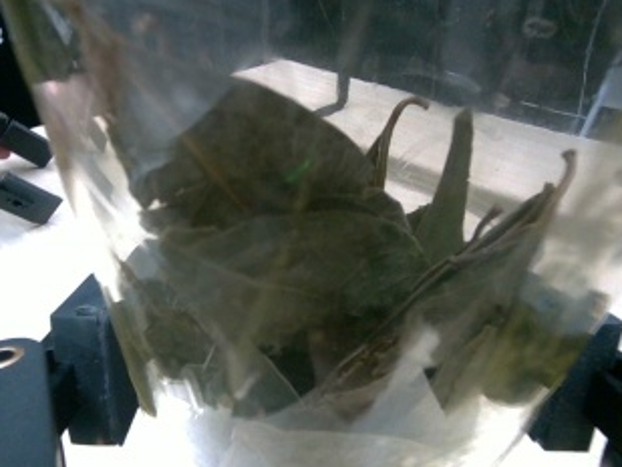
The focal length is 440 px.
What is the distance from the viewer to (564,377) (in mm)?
75

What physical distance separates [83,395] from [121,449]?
0.423ft

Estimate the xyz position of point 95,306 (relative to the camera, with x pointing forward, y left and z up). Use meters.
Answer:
(0.070, 0.036, -0.012)

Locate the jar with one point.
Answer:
(321,246)

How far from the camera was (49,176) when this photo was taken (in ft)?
1.15

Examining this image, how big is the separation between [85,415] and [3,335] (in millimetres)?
194

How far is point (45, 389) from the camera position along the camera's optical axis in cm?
5.6

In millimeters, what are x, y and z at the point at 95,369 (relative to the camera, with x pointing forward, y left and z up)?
(68, 35, -22)

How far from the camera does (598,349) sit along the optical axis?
7.5 centimetres

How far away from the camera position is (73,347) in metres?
0.07

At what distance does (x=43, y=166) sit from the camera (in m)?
0.36

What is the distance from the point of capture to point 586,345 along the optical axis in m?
0.07

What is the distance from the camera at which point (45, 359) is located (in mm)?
62
